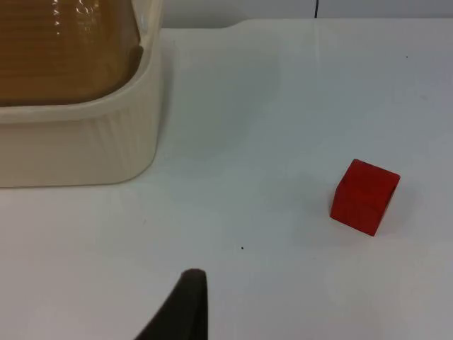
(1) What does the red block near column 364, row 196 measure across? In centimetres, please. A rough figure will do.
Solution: About 5 centimetres.
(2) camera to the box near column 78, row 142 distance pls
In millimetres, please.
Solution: About 439 millimetres.
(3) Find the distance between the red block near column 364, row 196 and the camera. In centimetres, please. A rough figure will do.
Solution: About 42 centimetres.
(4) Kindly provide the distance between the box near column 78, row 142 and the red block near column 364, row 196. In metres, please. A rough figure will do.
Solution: About 0.29 metres.
